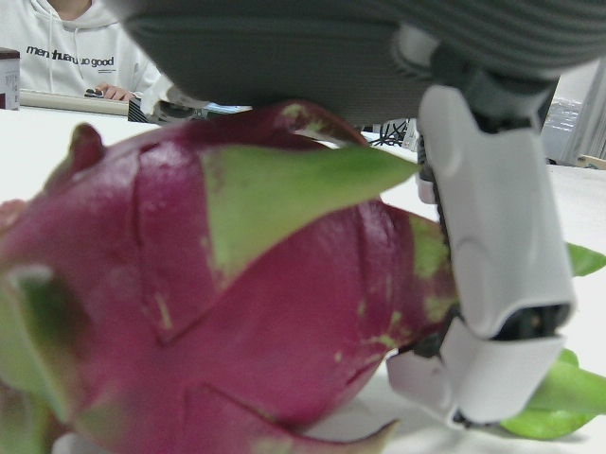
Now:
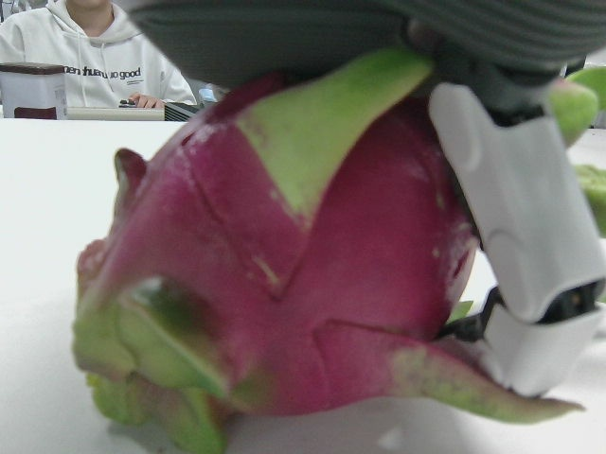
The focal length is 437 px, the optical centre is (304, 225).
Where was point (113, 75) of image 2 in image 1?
[84, 61]
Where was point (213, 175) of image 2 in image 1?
moved
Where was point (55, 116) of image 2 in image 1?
[4, 103]
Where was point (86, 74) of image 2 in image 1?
[56, 57]
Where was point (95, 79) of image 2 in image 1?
[64, 64]
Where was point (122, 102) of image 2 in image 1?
[88, 91]
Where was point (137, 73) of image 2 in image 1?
[110, 62]
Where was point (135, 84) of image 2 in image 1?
[107, 73]
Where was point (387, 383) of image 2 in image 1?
out of view
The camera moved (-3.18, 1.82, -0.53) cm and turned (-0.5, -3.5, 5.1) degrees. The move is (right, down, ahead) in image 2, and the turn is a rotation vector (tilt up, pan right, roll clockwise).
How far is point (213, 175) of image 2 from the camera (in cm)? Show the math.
Same point in image 1: it moved, so can't triangulate
Estimated depth ≈ 8.0 cm
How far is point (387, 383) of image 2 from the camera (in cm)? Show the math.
Same point in image 1: out of view, so can't triangulate
Estimated depth ≈ 9.2 cm
